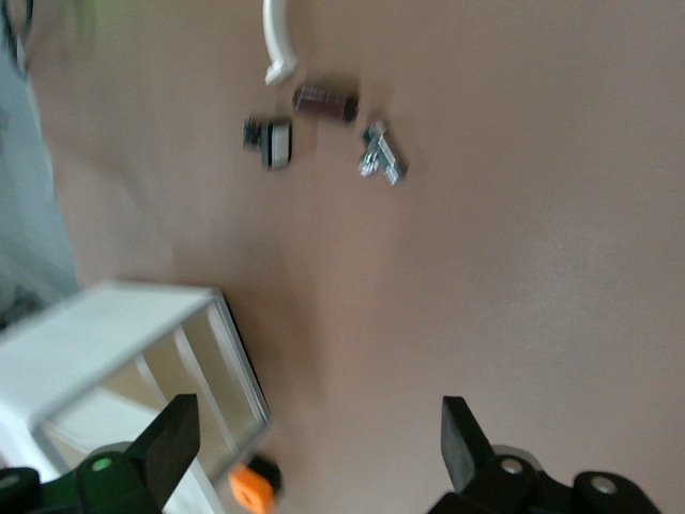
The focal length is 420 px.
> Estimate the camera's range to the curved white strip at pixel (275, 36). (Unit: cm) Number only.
40.4
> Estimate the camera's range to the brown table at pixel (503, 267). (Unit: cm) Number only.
40.4
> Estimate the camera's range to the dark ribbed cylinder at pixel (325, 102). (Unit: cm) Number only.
39.9
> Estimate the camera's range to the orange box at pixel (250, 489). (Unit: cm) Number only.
79.3
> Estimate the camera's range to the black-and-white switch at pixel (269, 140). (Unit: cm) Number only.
44.8
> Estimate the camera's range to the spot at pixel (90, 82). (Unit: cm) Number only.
61.2
